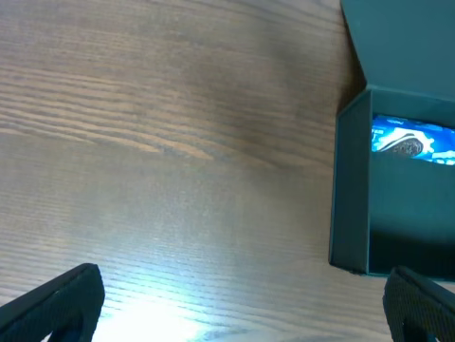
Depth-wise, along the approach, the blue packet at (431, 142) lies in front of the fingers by 244 millimeters.
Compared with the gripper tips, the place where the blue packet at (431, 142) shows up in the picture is higher.
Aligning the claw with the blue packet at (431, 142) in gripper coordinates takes 209 millimeters to the right and 47 millimeters down.
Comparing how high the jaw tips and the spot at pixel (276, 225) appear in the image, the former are lower.
